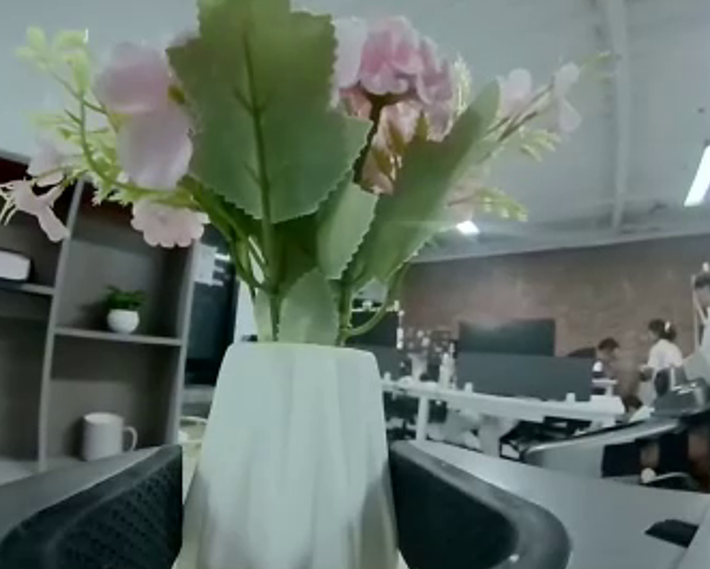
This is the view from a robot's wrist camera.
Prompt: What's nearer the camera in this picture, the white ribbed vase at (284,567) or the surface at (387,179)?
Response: The white ribbed vase at (284,567)

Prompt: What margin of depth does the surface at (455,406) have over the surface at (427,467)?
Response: Around 210.1 centimetres

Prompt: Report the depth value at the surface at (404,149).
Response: Around 8.0 centimetres

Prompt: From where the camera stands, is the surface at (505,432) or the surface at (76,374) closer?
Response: The surface at (76,374)

